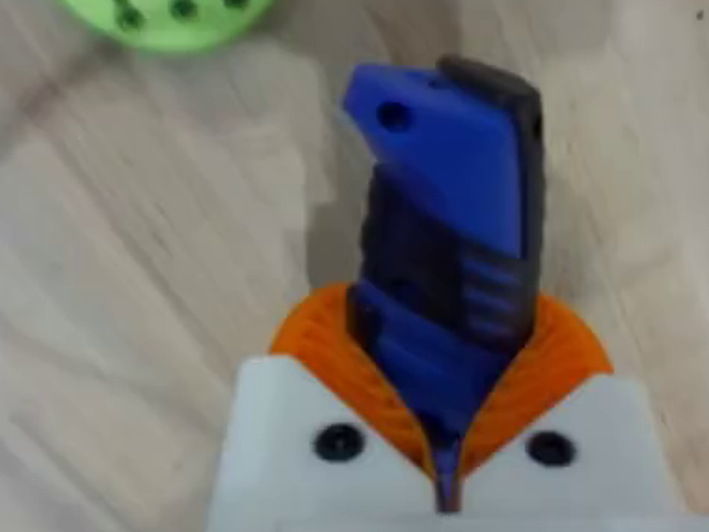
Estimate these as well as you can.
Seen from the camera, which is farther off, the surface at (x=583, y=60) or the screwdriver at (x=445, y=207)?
the surface at (x=583, y=60)
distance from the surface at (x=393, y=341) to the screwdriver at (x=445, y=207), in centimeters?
3.6 cm
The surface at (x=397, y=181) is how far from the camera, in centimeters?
16.5 cm
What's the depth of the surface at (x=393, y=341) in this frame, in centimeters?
17.2 cm
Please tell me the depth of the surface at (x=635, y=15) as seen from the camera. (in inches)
11.4 in
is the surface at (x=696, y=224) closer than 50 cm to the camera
yes
